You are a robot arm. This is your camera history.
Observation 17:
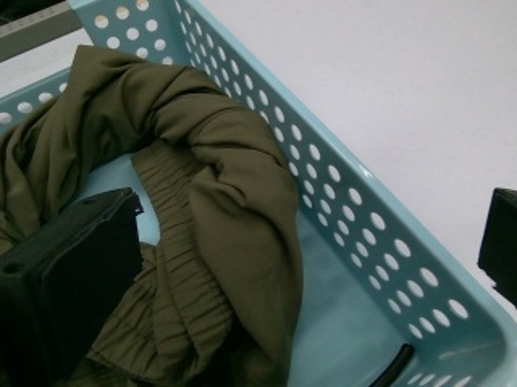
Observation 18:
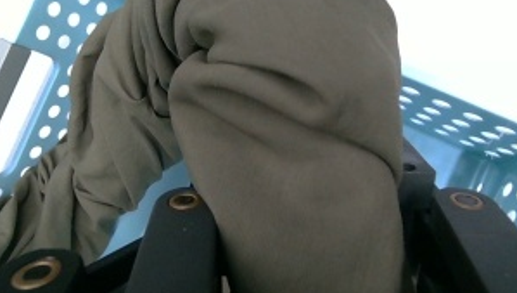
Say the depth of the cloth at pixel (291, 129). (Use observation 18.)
About 0.073 m.

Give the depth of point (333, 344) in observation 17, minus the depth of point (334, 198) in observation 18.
0.116 m.

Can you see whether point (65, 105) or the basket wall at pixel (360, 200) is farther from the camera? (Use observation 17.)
Point (65, 105).

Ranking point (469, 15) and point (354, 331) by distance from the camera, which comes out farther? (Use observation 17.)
Point (469, 15).

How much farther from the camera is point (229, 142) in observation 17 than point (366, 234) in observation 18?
0.121 m.

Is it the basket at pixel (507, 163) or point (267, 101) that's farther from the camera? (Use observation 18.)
The basket at pixel (507, 163).

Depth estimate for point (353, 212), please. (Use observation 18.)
About 0.070 m.

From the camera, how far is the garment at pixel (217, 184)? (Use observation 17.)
About 0.171 m.

